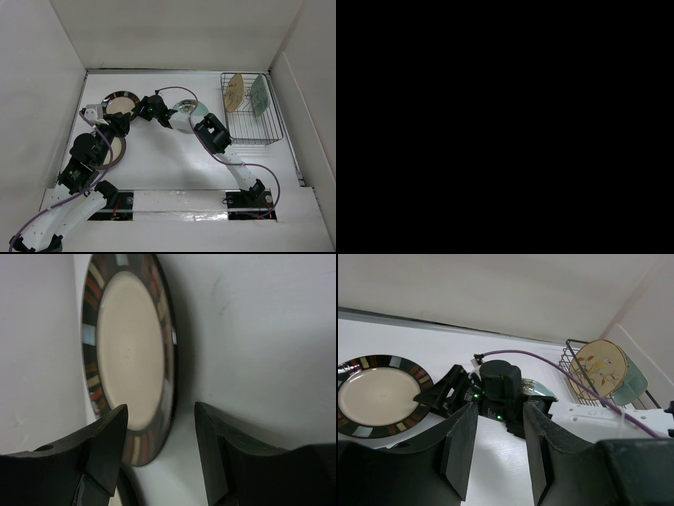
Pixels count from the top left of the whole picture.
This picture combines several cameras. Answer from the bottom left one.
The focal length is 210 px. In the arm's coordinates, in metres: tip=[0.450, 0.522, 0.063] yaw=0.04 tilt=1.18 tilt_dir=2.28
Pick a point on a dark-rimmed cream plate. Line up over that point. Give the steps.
Dark-rimmed cream plate: at (128, 354)
Going straight down, the gripper lands at: (163, 408)
Gap right in the picture ≈ -0.069 m
Gap up in the picture ≈ 0.043 m
Picture right, in the arm's axes = (cos(yaw), sin(yaw)) = (cos(0.04), sin(0.04)) = (0.999, 0.040)
Picture up, in the arm's axes = (-sin(yaw), cos(yaw)) = (-0.040, 0.999)
Move = gap right × picture right + gap up × picture up = -0.069 × (0.999, 0.040) + 0.043 × (-0.040, 0.999) = (-0.071, 0.040) m
Goal = tip + move = (0.450, 0.522) + (-0.071, 0.040) = (0.379, 0.562) m
Length of the move = √((-0.071)² + 0.040²) = 0.081 m
Lined up before the move (within 0.02 m)? 0.081 ≥ 0.02, so no
